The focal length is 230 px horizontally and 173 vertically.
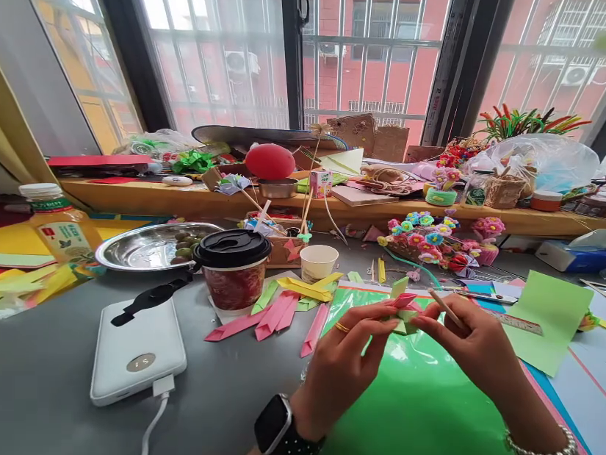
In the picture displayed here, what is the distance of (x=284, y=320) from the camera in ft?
1.18

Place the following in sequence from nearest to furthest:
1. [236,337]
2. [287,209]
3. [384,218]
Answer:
1. [236,337]
2. [384,218]
3. [287,209]

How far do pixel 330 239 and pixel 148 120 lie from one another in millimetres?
1235

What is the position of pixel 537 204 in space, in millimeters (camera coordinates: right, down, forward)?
(591, -73, 461)

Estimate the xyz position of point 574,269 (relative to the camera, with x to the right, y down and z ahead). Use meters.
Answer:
(0.623, 0.138, 0.413)

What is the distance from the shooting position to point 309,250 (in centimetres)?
42.9

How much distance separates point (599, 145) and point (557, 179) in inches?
31.23

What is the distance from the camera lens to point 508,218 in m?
0.45

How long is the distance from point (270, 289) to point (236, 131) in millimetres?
841

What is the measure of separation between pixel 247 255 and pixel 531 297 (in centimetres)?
45.5

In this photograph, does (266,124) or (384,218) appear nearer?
(384,218)

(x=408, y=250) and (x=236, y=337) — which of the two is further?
(x=408, y=250)

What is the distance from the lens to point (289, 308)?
0.38 metres

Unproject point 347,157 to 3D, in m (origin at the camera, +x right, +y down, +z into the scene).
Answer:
(0.176, -0.378, 0.902)

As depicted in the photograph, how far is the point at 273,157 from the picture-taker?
0.57m

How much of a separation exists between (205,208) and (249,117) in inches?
32.59

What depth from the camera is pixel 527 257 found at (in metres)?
0.50

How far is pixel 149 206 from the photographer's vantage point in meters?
0.80

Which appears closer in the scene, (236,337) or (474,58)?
(236,337)

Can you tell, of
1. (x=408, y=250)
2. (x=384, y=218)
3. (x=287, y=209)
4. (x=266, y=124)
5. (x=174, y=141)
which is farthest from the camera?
(x=266, y=124)

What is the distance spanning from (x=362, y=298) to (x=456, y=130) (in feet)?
3.36

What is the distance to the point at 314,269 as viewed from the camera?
423 millimetres

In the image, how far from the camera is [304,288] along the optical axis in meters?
0.40
